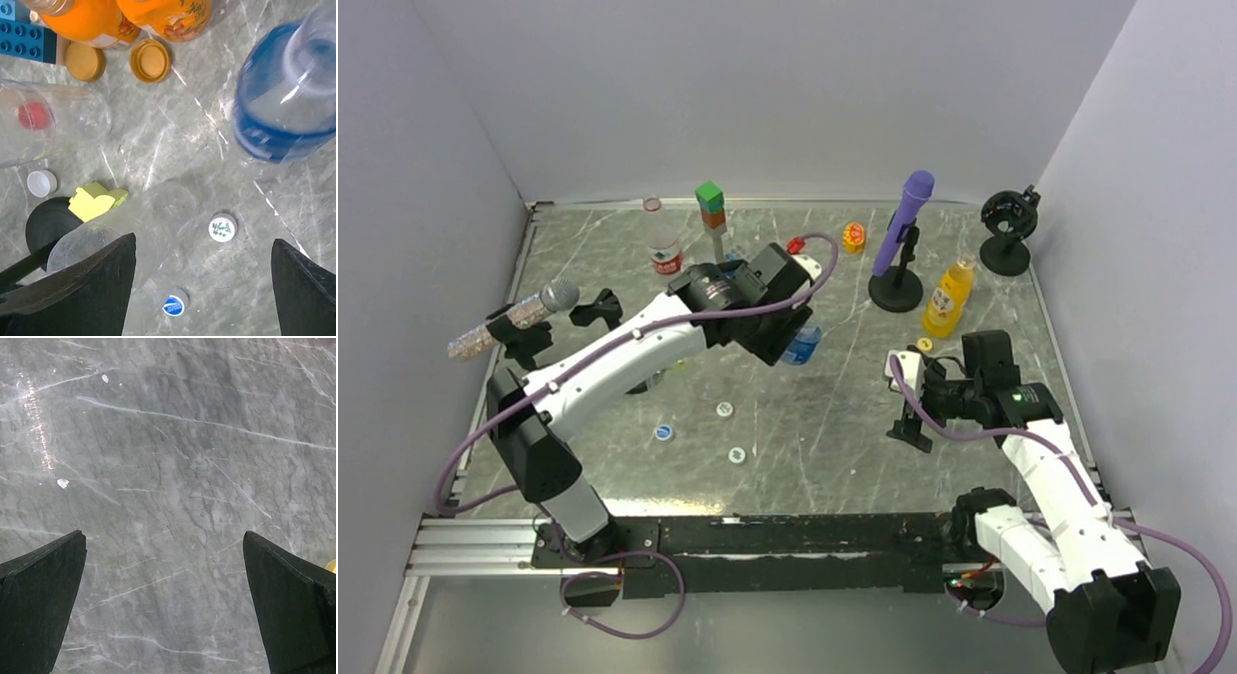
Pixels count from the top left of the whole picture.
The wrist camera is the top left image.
required jaw opening for the small caps near (221, 228) ... 3 centimeters
